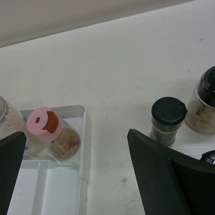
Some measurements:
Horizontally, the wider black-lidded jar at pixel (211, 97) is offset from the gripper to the right.
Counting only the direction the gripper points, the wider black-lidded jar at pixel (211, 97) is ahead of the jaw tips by 3 inches.
